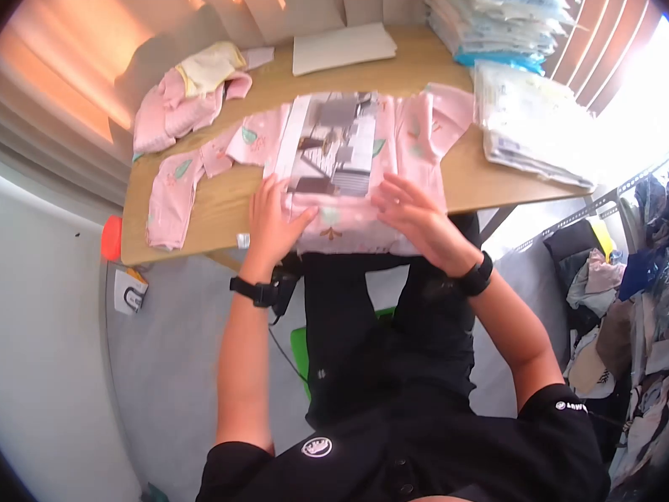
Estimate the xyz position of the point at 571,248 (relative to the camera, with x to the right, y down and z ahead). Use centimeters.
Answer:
(112.2, 0.3, 83.8)

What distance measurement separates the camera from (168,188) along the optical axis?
1.694ft

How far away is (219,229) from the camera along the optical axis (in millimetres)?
459

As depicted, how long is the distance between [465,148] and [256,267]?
1.355 ft

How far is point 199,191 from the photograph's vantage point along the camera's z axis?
498 mm

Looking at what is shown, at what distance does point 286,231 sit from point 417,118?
32.6cm

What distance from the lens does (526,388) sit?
0.826ft

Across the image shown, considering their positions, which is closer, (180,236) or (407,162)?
(407,162)

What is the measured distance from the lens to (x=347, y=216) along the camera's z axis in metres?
0.418

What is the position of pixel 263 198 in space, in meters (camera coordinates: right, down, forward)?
(-0.120, -0.087, 0.418)

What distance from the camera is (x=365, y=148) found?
0.437m

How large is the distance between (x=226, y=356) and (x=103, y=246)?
2190 mm

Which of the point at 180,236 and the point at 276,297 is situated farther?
the point at 180,236

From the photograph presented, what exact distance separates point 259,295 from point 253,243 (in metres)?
0.082

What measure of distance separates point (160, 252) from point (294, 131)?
39.1cm

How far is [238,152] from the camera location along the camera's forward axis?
483 mm

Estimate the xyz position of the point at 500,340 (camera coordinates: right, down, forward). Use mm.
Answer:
(247, 137, 312)

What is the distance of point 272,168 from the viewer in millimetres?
463

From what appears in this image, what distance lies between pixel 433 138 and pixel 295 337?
622 millimetres

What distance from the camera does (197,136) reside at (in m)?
0.544
